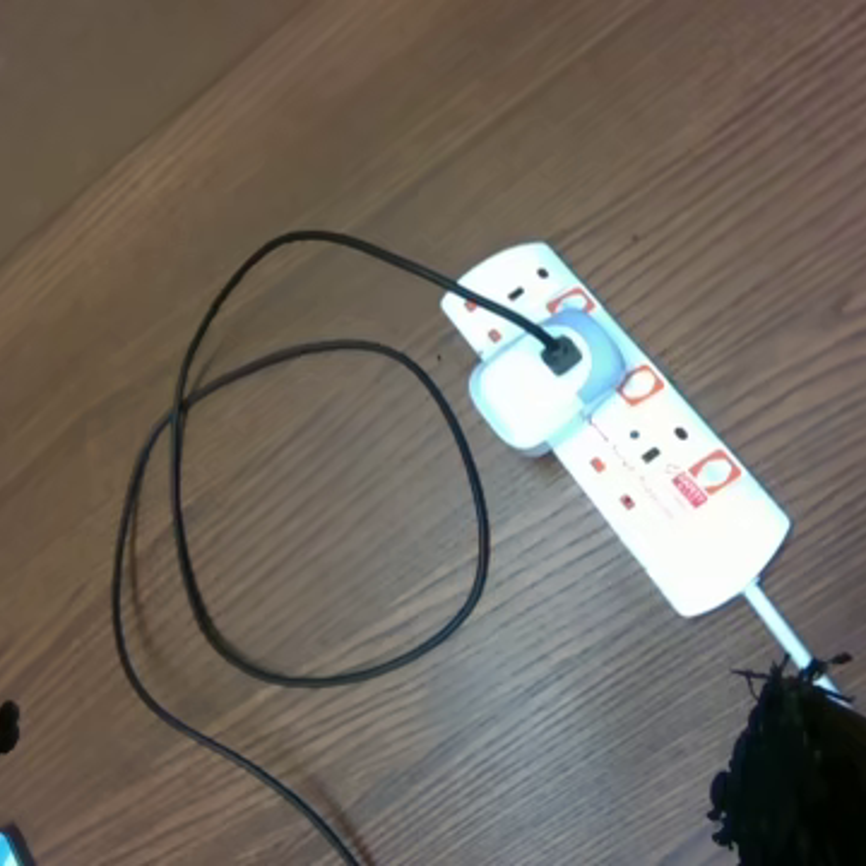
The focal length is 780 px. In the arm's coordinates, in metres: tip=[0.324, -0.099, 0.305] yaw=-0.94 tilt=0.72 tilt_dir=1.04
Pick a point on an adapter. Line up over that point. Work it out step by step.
Adapter: pixel (525, 393)
Where the gripper would land: (583, 634)
Gap right in the image ≈ -0.017 m
Gap up in the image ≈ 0.110 m
Image right, in the arm's axes = (cos(yaw), sin(yaw)) = (cos(-0.94), sin(-0.94)) = (0.590, -0.808)
Image up, in the arm's axes = (-sin(yaw), cos(yaw)) = (0.808, 0.590)
Move = gap right × image right + gap up × image up = -0.017 × (0.590, -0.808) + 0.110 × (0.808, 0.590) = (0.079, 0.079) m
Goal = tip + move = (0.324, -0.099) + (0.079, 0.079) = (0.403, -0.020) m
Distance to move = √(0.079² + 0.079²) = 0.112 m
Lined up already (within 0.02 m)? 0.112 ≥ 0.02, so no
